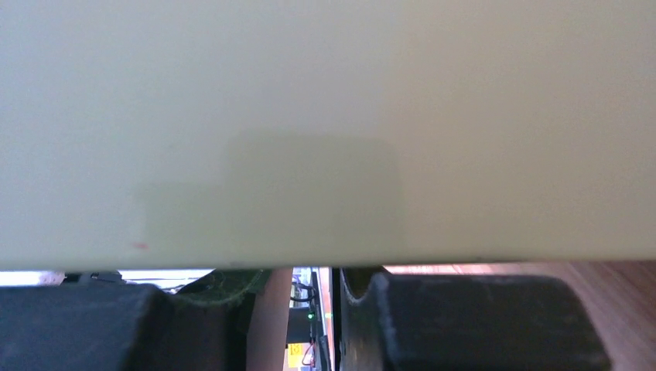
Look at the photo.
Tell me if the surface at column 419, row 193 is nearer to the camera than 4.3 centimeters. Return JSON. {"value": false}
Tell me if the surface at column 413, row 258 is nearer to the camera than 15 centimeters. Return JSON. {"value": true}
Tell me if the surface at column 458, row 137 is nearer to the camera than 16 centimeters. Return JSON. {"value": true}
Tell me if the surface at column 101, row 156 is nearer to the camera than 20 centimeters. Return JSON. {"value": true}
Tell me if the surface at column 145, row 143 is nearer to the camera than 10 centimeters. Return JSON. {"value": true}
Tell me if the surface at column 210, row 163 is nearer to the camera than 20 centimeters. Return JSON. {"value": true}
